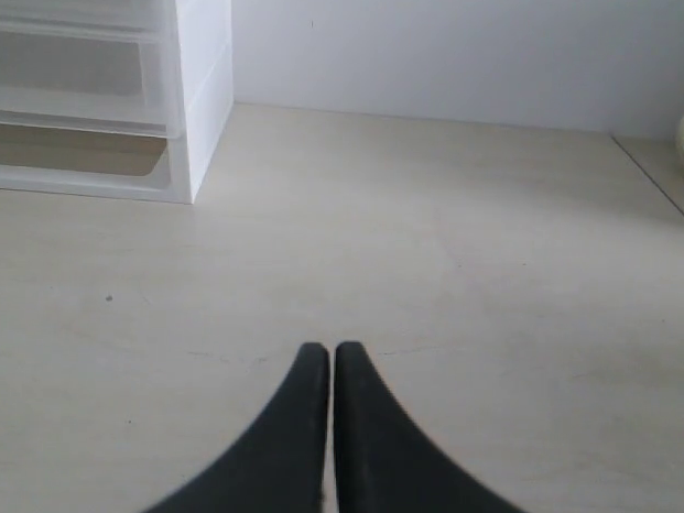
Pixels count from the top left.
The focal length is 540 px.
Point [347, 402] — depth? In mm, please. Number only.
92
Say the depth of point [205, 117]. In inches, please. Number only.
20.0
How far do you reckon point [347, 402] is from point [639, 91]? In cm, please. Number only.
72.9
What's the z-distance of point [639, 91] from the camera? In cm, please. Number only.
67.7
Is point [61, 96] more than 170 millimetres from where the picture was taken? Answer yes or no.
yes
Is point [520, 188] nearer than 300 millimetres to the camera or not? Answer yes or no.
no
